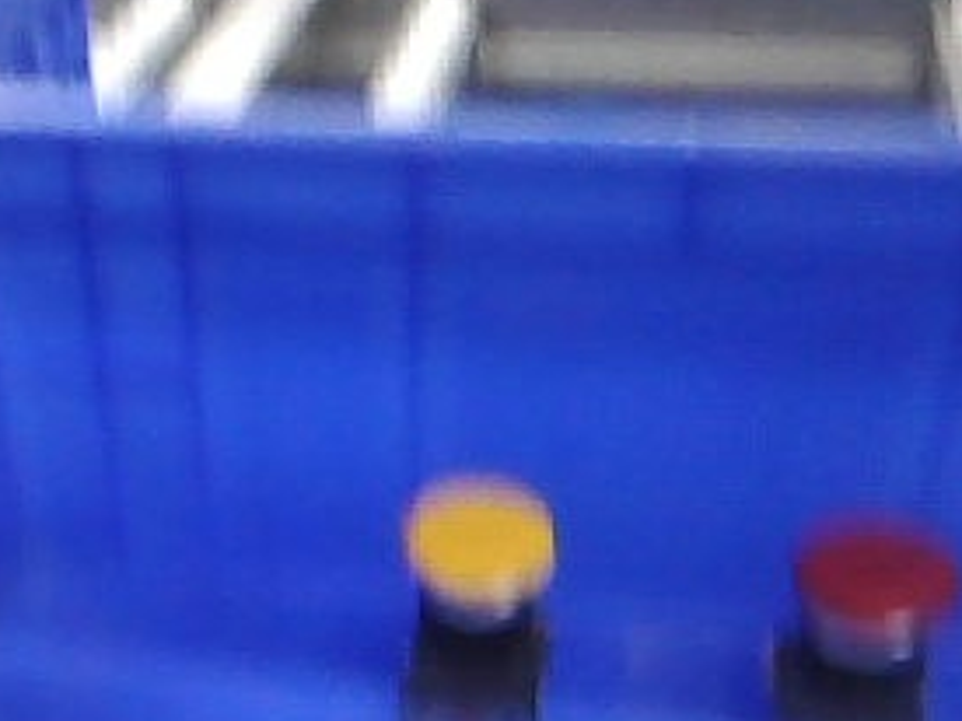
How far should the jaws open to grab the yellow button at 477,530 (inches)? 1.3 inches
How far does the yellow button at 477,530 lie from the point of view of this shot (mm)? Somewhere near 406 millimetres.
